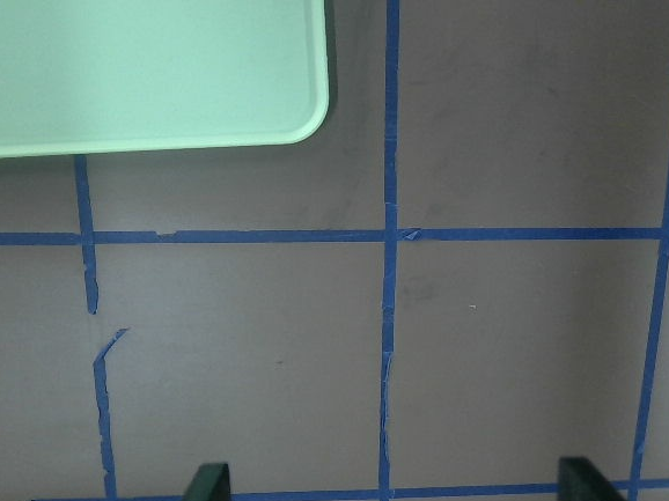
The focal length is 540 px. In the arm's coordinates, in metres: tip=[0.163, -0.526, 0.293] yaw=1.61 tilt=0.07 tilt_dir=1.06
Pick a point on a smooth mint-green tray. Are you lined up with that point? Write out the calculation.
Smooth mint-green tray: at (82, 75)
Spot straight below the gripper: (345, 299)
Error right in the picture ≈ -0.192 m
Error up in the picture ≈ 0.180 m
Picture right, in the arm's axes = (cos(yaw), sin(yaw)) = (cos(1.61), sin(1.61)) = (-0.039, 0.999)
Picture up, in the arm's axes = (-sin(yaw), cos(yaw)) = (-0.999, -0.039)
Move = error right · picture right + error up · picture up = -0.192 · (-0.039, 0.999) + 0.180 · (-0.999, -0.039) = (-0.172, -0.199) m
New position = tip + move = (0.163, -0.526) + (-0.172, -0.199) = (-0.009, -0.725) m
Length of the move = √((-0.172)² + (-0.199)²) = 0.263 m
Lined up (within 0.02 m)? 0.263 ≥ 0.02, so no
